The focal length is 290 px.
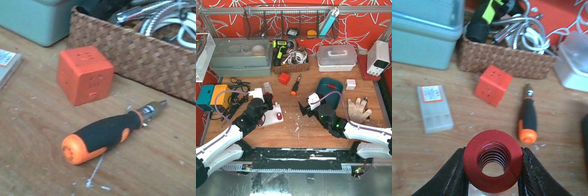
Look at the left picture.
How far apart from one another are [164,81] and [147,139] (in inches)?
4.16

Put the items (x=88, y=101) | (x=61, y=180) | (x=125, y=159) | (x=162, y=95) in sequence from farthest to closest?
(x=162, y=95)
(x=88, y=101)
(x=125, y=159)
(x=61, y=180)

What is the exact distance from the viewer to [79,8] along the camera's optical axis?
45.1 centimetres

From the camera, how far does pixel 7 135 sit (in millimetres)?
350

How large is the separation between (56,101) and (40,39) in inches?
5.52

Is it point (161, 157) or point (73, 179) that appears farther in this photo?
point (161, 157)

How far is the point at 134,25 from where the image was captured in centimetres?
45.8

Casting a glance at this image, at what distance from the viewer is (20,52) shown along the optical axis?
0.484 metres

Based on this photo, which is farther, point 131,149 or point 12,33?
point 12,33

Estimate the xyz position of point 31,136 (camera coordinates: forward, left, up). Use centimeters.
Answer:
(35.6, 8.3, -4.7)

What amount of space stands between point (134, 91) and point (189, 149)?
12.6cm

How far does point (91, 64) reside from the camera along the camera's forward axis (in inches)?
15.41

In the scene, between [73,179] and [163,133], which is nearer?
[73,179]

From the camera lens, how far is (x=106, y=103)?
1.406ft

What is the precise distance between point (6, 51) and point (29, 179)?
252 millimetres

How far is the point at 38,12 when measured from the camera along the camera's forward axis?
1.491ft

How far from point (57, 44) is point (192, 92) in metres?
0.251

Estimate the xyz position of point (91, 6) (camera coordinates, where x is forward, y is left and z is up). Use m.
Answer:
(0.442, 0.010, 0.144)

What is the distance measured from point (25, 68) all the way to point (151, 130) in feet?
0.715

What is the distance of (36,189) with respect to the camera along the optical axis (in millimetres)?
305

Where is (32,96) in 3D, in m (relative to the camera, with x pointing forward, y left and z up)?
(0.410, 0.094, 0.002)

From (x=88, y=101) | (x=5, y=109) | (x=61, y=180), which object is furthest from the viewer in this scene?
(x=88, y=101)

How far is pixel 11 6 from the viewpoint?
0.476 metres
